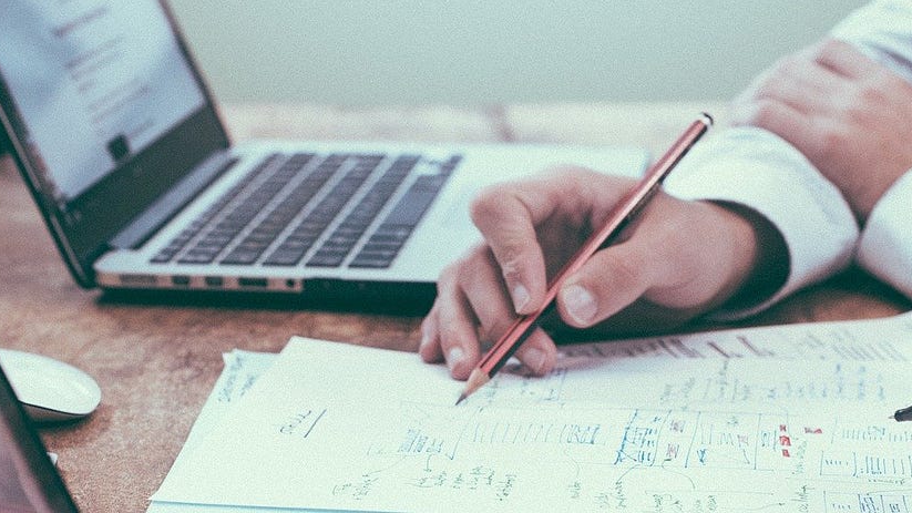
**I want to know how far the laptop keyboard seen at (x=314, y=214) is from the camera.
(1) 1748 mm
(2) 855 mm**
2

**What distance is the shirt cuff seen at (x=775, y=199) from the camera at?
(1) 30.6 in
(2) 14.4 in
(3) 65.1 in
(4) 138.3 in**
1

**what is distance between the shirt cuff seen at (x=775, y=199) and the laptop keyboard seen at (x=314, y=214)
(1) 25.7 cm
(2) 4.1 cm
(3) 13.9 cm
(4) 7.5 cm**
1

